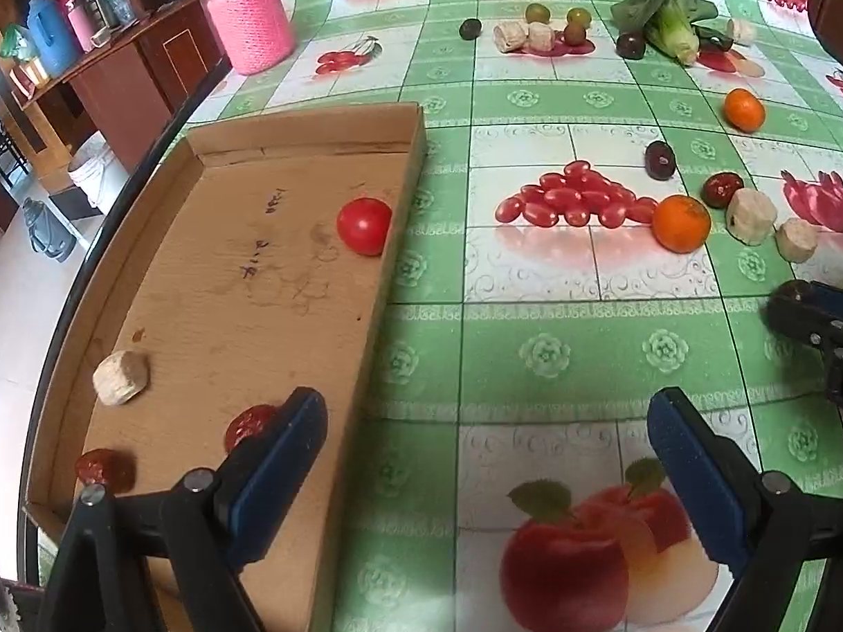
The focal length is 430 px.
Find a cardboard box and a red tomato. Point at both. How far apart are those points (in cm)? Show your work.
Cardboard box: at (228, 274), depth ≈ 22.1 cm
Red tomato: at (363, 221), depth ≈ 20.5 cm
Offset in the image plane ≈ 9.6 cm
Depth offset = 22.1 - 20.5 = 1.6 cm
Total distance = sqrt(offset in the image plane^2 + depth offset^2) = sqrt(9.6^2 + 1.6^2) = 9.7 cm
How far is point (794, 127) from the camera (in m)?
0.283
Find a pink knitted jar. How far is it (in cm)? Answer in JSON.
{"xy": [251, 24], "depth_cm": 33.2}
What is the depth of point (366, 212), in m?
0.207
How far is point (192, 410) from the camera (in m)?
0.174
